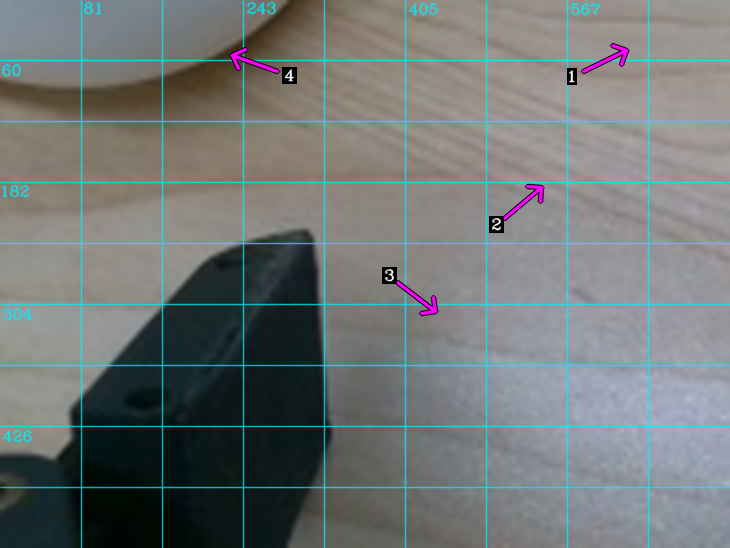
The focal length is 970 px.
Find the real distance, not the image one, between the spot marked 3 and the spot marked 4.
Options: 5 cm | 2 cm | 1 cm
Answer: 5 cm
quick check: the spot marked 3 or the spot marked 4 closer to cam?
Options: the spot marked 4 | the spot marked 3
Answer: the spot marked 3
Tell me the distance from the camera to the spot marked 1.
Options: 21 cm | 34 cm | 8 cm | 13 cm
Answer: 13 cm
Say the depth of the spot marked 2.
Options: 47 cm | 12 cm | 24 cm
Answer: 12 cm
